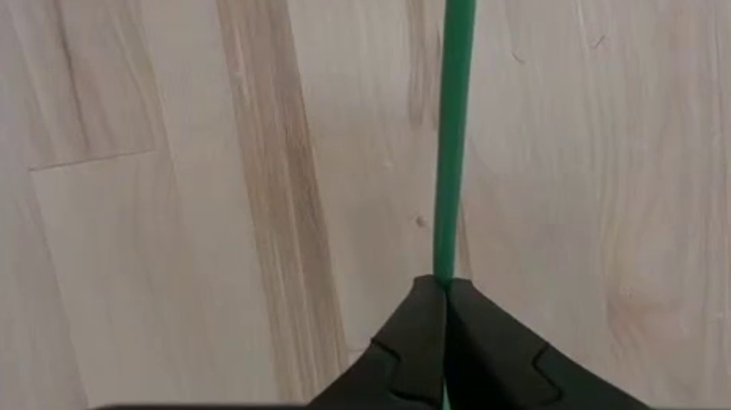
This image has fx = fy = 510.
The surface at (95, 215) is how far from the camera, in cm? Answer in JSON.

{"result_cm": 17.6}

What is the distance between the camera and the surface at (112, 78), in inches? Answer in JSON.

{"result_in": 6.7}

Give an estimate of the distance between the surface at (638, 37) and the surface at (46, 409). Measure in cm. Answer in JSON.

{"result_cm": 24.5}

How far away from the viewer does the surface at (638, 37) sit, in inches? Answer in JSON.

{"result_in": 6.5}

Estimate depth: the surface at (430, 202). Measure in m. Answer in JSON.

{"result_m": 0.175}

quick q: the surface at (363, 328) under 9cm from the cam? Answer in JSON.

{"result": false}

